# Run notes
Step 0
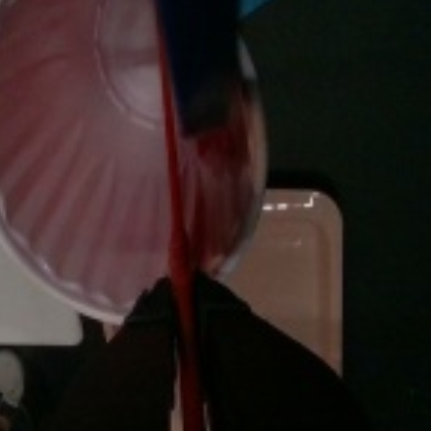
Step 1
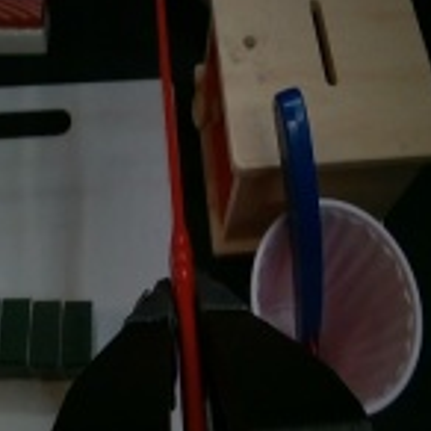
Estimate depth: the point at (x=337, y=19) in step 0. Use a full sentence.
The distance between the camera and the point at (x=337, y=19) in step 0 comes out to 246 mm.
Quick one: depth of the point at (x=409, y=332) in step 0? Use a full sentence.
From the lens, the point at (x=409, y=332) in step 0 is about 316 mm away.
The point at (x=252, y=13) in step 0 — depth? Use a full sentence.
Relative to the camera, the point at (x=252, y=13) in step 0 sits at a depth of 246 mm.
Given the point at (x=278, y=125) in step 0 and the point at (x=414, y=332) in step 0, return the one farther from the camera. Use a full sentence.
Of the point at (x=278, y=125) in step 0 and the point at (x=414, y=332) in step 0, the more distant from the viewpoint is the point at (x=414, y=332) in step 0.
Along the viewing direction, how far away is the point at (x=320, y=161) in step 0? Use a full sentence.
The picture puts the point at (x=320, y=161) in step 0 at a depth of 275 mm.
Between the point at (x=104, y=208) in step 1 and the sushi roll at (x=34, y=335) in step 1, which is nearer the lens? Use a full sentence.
Depth-wise, of the sushi roll at (x=34, y=335) in step 1 and the point at (x=104, y=208) in step 1, the nearer is the sushi roll at (x=34, y=335) in step 1.
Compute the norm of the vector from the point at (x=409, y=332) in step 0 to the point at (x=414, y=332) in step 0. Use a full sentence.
In the real scene, the point at (x=409, y=332) in step 0 and the point at (x=414, y=332) in step 0 are separated by 4 mm, point to point.
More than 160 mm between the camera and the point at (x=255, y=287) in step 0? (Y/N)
Y.
